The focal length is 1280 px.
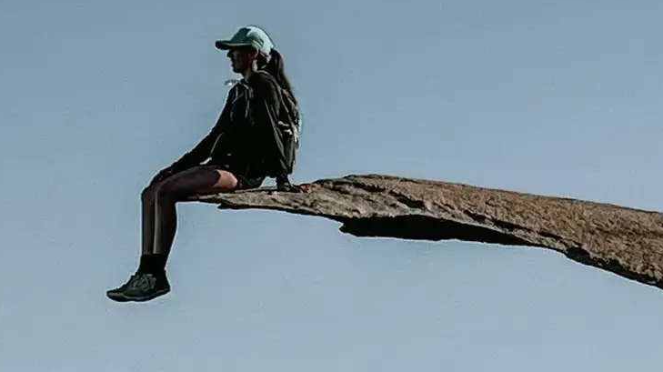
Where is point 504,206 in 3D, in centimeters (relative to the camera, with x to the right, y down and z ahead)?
(119, 14, 877)

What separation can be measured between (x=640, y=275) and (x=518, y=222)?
89 cm

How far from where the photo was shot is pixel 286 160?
28.3ft

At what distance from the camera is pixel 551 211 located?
8.86 metres

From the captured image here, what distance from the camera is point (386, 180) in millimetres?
9078

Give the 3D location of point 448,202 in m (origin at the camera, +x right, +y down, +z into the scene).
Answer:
(0.80, 0.11, 8.70)

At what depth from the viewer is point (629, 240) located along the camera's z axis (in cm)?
866

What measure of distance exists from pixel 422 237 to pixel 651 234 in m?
1.60

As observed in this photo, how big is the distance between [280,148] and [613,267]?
236 centimetres

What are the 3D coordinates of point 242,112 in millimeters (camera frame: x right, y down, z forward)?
(-588, -486, 8462)

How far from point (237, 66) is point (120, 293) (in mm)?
1688

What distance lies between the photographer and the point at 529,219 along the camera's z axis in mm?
8683

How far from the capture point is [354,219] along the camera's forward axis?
8436mm

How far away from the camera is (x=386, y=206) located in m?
8.55

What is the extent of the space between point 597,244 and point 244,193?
2405 mm

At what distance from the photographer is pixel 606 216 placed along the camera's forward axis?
8983 mm

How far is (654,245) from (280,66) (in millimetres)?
2829

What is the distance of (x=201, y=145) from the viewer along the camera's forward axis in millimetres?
8737
